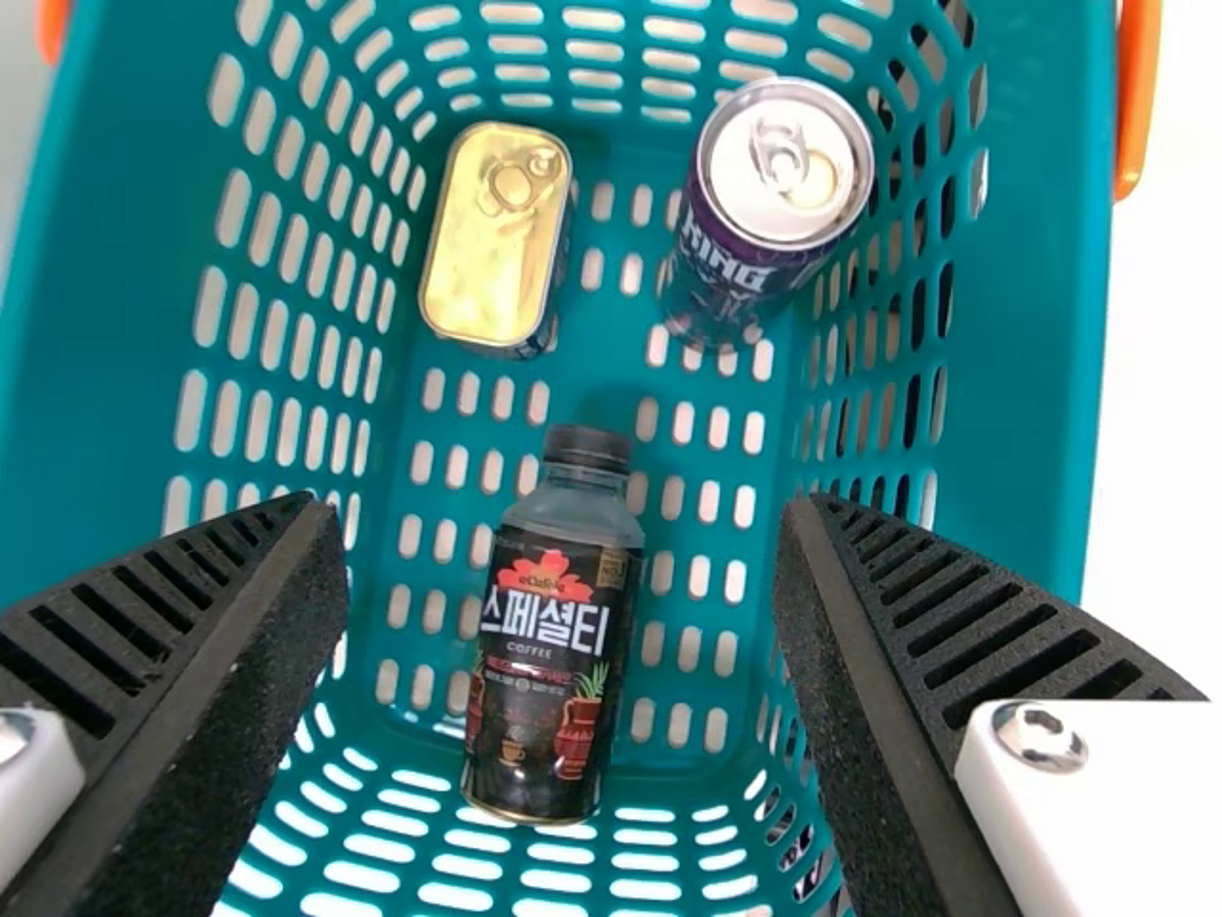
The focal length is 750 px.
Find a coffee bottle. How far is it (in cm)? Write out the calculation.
Location: (552, 640)
Endpoints: (521, 822), (589, 429)
Apparent size = √((589 - 521)² + (822 - 429)²) = 399 px
Physical size ≈ 16.2 cm
Depth = focal length × physical size / apparent size = 750 × 16.2 / 399 = 30.5 cm
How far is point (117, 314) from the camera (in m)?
0.201
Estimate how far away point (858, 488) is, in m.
0.282
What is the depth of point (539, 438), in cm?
37.6
